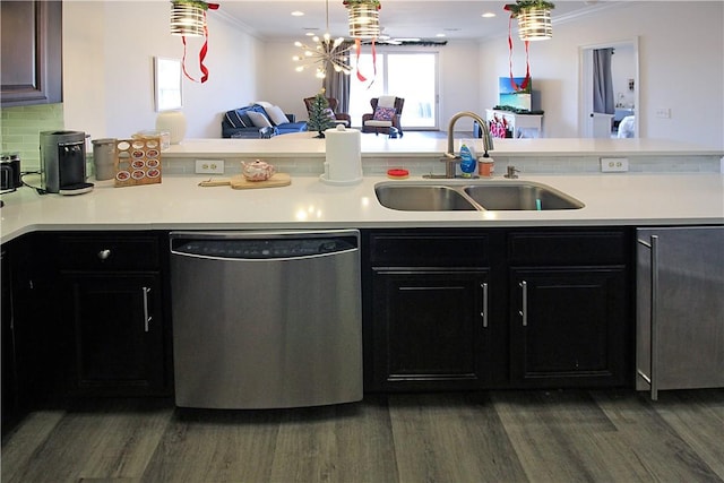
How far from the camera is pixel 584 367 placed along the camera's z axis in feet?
7.97

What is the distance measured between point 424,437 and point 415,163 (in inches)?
58.5

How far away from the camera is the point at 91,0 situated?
3254mm

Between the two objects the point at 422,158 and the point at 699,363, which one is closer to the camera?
the point at 699,363

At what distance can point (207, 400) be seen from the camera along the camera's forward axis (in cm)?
233

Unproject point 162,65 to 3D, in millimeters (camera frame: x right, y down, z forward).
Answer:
(-2335, -2064, 7426)

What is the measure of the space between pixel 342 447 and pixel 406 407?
0.37m

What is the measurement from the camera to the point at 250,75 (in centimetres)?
1298

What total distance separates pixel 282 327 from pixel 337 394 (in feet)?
1.09

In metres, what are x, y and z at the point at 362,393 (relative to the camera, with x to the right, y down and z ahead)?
(0.00, 0.57, 2.40)

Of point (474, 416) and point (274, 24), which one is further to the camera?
point (274, 24)

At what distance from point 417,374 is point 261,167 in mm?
1236

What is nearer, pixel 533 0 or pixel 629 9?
pixel 533 0

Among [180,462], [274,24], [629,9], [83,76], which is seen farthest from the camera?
[274,24]

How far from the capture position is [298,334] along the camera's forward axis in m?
2.29

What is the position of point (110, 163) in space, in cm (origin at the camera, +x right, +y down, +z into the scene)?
(-122, -38, 307)

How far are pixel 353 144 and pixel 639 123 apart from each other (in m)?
6.01

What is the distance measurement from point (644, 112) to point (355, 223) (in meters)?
6.60

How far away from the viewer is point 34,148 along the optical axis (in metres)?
3.04

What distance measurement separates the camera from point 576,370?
7.97 ft

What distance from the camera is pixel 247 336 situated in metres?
2.28

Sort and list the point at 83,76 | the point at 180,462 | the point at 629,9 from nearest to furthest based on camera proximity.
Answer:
the point at 180,462 < the point at 83,76 < the point at 629,9

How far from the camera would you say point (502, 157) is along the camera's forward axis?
3.24 meters
